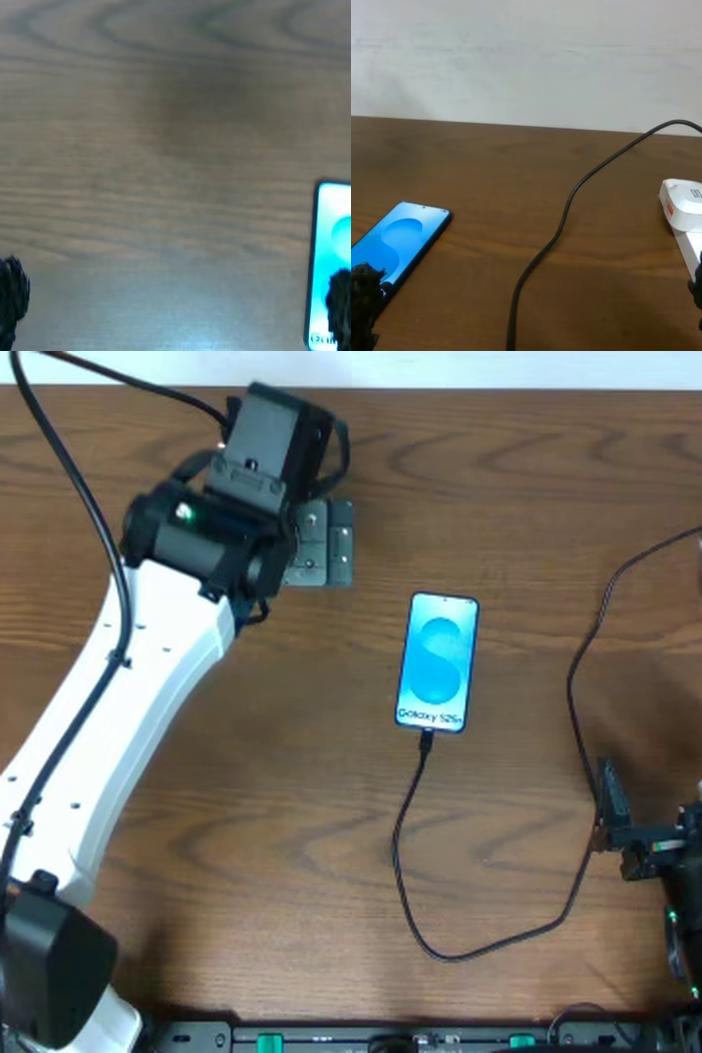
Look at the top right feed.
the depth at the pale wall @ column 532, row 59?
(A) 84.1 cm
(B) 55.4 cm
B
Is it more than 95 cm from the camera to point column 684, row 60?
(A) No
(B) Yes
A
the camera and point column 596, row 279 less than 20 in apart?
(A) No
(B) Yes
B
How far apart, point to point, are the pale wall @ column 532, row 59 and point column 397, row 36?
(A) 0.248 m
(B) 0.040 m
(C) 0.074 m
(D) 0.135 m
A
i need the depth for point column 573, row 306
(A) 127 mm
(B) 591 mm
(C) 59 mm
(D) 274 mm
D
